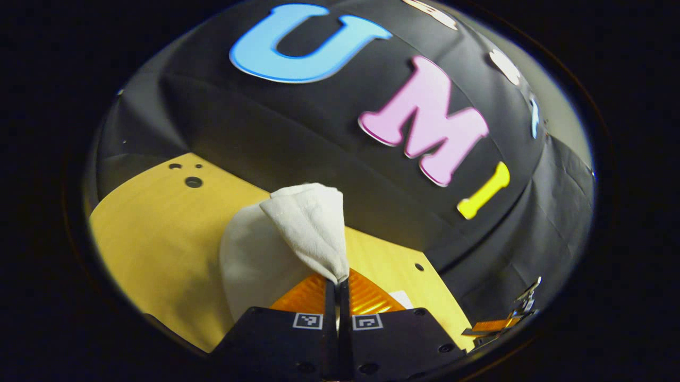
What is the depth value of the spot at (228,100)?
Approximately 0.27 meters.
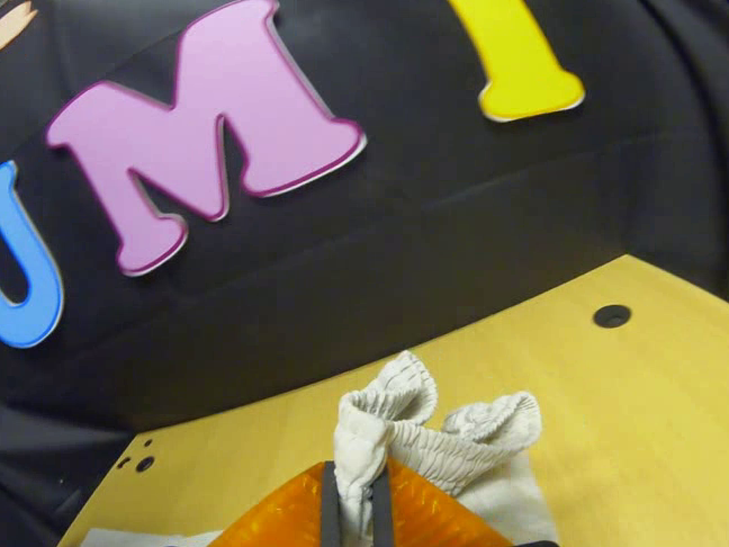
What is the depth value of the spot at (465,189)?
Approximately 0.45 meters.
